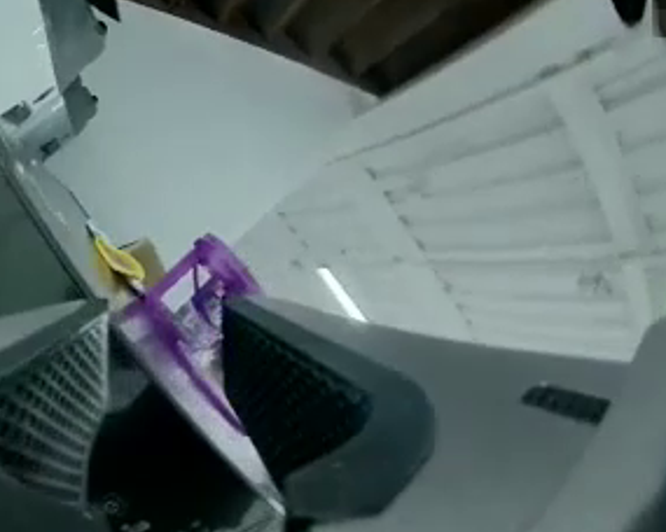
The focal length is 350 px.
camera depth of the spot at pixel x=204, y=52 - 147 cm
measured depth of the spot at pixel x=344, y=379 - 9 cm
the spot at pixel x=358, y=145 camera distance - 233 cm
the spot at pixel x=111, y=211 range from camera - 133 cm
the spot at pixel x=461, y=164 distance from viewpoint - 217 cm
